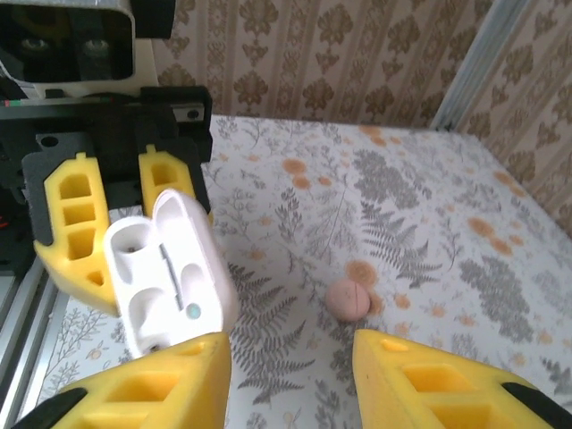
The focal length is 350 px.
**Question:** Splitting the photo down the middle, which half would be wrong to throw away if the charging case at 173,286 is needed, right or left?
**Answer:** left

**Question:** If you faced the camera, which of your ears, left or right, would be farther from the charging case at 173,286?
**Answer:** left

